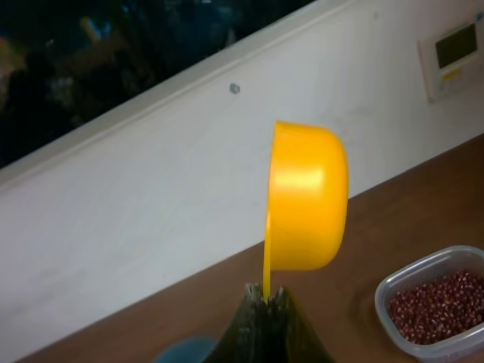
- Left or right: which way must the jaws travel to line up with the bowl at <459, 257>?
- Right
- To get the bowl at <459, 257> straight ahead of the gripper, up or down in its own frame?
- Down
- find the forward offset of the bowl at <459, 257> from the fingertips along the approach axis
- 28.9 cm
